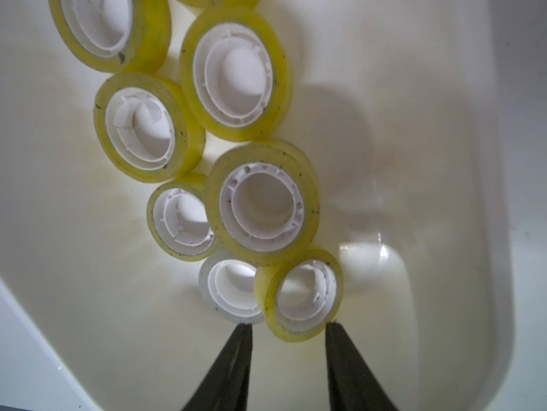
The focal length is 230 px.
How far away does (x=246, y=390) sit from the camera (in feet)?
0.290

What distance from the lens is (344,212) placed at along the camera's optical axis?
0.407 feet

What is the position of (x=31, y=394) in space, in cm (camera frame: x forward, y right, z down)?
(24.4, -24.1, 17.6)

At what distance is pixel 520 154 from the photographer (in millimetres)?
102

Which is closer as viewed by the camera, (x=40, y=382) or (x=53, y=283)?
(x=53, y=283)

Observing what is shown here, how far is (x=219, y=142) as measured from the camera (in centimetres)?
12.2

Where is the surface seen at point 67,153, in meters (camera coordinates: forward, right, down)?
(0.120, -0.103, -0.024)

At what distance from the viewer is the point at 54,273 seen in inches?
4.17

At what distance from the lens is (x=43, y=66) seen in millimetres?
116

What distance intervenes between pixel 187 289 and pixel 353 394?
0.113 metres

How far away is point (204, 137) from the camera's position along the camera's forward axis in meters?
0.121

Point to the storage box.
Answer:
(454,213)

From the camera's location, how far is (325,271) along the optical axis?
4.25 inches

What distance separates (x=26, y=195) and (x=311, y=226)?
0.404ft

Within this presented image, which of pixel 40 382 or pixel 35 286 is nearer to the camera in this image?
pixel 35 286

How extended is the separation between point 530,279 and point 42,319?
234mm

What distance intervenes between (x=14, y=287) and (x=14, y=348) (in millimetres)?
209

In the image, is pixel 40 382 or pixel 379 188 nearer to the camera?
pixel 379 188
